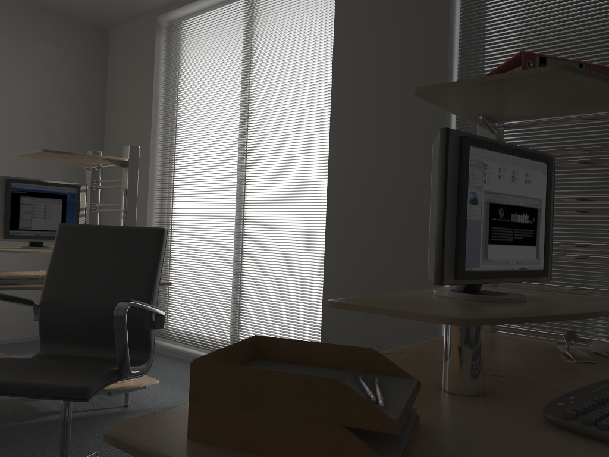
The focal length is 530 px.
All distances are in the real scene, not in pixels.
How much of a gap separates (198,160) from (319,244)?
1.61 meters

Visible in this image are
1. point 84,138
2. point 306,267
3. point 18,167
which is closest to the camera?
point 306,267

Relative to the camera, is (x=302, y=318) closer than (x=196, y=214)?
Yes

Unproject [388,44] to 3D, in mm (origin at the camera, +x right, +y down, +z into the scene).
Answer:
(497, -1091, 3136)

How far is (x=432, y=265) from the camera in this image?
1.28 m

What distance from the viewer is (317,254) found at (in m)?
3.66

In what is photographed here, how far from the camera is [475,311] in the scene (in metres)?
1.14

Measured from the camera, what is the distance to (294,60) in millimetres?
3722

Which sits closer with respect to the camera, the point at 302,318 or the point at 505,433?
the point at 505,433

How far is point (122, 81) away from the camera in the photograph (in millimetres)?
5028

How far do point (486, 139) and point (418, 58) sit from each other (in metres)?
1.82

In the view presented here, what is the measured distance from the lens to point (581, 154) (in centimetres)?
250

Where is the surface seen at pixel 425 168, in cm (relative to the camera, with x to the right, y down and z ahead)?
(68, -33, 295)

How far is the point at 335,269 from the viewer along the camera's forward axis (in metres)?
3.32

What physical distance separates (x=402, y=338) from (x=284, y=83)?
1977 mm

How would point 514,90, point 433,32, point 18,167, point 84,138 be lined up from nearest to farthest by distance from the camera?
point 514,90 < point 433,32 < point 18,167 < point 84,138

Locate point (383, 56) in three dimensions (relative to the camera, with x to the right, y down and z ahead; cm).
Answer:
(47, -103, 315)

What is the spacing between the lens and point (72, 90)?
16.2 ft

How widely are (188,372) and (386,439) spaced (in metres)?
3.36

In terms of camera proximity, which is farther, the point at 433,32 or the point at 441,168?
the point at 433,32

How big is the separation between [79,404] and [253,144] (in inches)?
82.7

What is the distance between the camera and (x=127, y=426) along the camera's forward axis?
815mm

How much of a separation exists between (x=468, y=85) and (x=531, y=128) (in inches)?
56.4
